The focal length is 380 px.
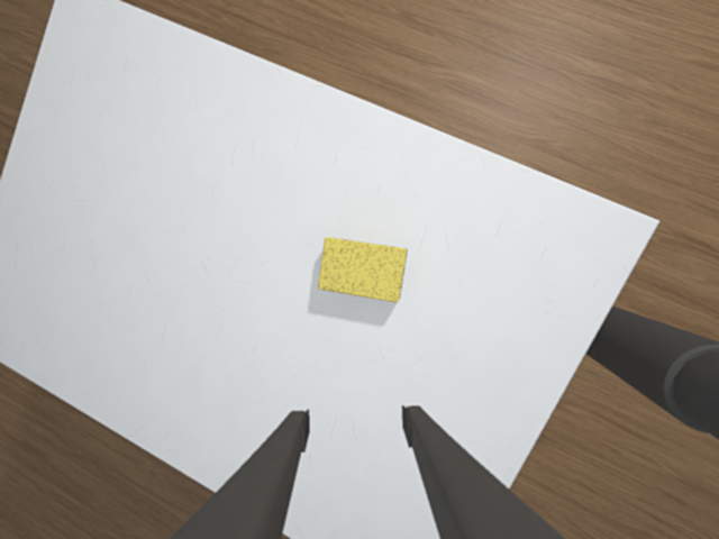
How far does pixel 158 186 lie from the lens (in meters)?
0.493

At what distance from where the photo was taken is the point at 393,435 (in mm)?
456

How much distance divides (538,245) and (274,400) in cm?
36.1

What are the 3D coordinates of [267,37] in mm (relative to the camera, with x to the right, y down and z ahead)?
(-299, -757, 1252)

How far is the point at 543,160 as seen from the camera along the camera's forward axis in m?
1.122

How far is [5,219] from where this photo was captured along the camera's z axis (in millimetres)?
541

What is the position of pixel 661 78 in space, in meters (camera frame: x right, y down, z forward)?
(0.828, -0.526, 1.054)

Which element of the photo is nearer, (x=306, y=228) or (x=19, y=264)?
(x=306, y=228)

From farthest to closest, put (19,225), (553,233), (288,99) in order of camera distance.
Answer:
1. (19,225)
2. (288,99)
3. (553,233)

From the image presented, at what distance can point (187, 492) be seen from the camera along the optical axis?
1418 millimetres

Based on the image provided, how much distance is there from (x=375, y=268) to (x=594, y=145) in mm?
1003

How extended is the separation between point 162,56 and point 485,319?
507 millimetres

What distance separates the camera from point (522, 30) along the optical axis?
1.110 meters

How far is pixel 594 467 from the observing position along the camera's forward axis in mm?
1149

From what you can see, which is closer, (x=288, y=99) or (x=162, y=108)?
(x=288, y=99)

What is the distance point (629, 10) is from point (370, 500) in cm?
136.8

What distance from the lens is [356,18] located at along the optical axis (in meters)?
1.196
